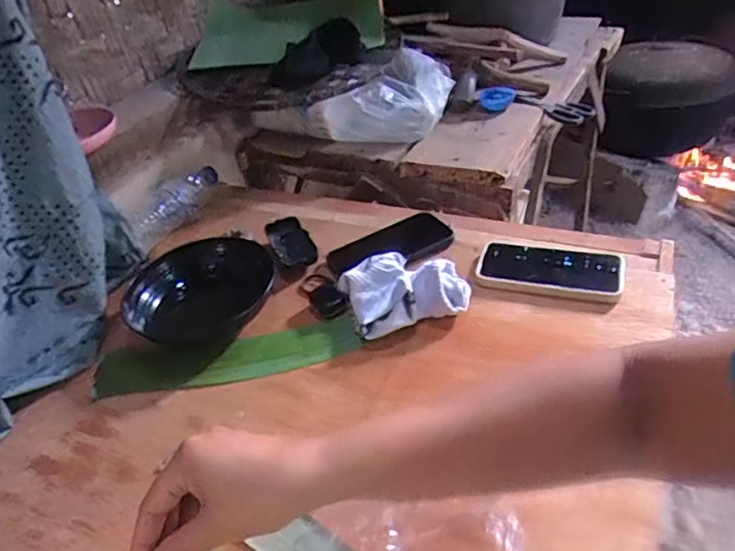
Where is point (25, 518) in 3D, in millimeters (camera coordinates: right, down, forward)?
(-317, 225, 522)

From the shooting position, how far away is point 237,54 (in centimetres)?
109.7

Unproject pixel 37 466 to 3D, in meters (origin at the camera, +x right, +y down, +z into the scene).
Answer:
(-0.332, 0.193, 0.567)

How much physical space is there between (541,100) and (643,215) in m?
1.064

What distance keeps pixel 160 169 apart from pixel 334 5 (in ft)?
1.365

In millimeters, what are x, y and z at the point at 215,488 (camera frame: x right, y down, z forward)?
(-94, 131, 347)

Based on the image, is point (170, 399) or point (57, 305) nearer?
point (170, 399)

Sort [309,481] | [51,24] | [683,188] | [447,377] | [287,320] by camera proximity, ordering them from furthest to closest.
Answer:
[683,188]
[51,24]
[287,320]
[447,377]
[309,481]

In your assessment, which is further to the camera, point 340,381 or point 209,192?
point 209,192

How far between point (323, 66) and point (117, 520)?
2.339 ft

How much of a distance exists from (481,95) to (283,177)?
38.4cm

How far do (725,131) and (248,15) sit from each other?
163.7 cm

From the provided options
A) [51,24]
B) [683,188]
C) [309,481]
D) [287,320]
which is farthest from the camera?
[683,188]

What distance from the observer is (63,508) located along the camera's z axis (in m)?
0.525

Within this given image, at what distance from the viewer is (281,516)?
0.346 meters

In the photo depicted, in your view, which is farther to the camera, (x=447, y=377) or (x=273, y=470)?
(x=447, y=377)

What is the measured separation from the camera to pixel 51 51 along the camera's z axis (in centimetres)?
84.1

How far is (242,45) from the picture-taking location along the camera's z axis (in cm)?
109.1

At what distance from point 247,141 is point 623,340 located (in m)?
0.700

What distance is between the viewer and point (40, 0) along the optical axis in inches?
31.60

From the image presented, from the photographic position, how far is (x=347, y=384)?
599 mm

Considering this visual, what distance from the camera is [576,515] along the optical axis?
18.07 inches

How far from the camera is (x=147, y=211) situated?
2.750 feet
